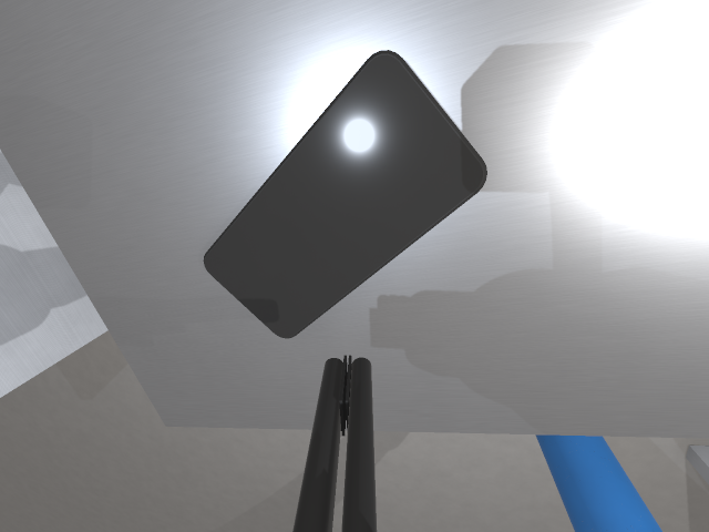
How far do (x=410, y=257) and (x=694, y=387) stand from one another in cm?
16.4

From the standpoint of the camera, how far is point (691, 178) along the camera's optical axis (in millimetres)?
120

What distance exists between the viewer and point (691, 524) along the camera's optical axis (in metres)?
1.09

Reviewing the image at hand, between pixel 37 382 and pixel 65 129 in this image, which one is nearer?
pixel 65 129

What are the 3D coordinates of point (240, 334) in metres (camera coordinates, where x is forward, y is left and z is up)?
(0.199, 0.077, -0.046)

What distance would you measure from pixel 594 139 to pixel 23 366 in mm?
657

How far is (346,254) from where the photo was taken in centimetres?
15.3

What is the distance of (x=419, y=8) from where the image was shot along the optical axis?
0.377 ft

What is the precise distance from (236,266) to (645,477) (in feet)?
5.22

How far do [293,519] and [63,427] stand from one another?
54.78 inches

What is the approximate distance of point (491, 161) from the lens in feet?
0.43

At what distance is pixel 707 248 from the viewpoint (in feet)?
0.42

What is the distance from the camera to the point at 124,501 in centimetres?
188.8

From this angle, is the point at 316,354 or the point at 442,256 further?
the point at 316,354

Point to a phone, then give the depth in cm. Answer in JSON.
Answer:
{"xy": [347, 198], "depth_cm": 14.1}

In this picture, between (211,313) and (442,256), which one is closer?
(442,256)

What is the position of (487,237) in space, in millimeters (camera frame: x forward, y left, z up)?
(144, -65, 14)

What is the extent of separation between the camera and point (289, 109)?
0.14 metres
